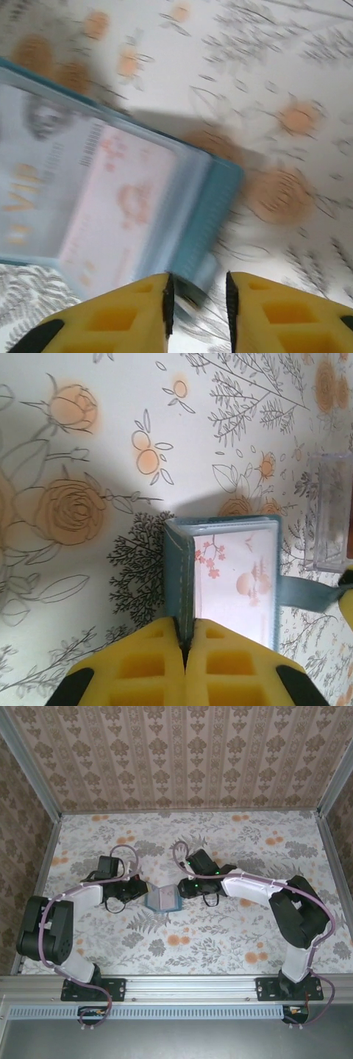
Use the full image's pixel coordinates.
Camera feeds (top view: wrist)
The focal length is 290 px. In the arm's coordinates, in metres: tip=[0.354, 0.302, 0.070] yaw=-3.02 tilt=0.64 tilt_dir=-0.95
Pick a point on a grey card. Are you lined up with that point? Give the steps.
Grey card: pixel (25, 198)
Going straight down, the gripper lands at: (235, 258)
Gap right in the image ≈ -0.104 m
Gap up in the image ≈ 0.032 m
Image right, in the arm's axes = (cos(yaw), sin(yaw)) = (cos(-3.02), sin(-3.02)) = (-0.993, -0.121)
Image up, in the arm's axes = (-sin(yaw), cos(yaw)) = (0.121, -0.993)
Move = gap right · image right + gap up · image up = -0.104 · (-0.993, -0.121) + 0.032 · (0.121, -0.993) = (0.107, -0.019) m
New position = tip + move = (0.354, 0.302) + (0.107, -0.019) = (0.461, 0.283) m
Distance to move = √(0.107² + (-0.019)²) = 0.109 m
Lined up (within 0.02 m)? 0.109 ≥ 0.02, so no
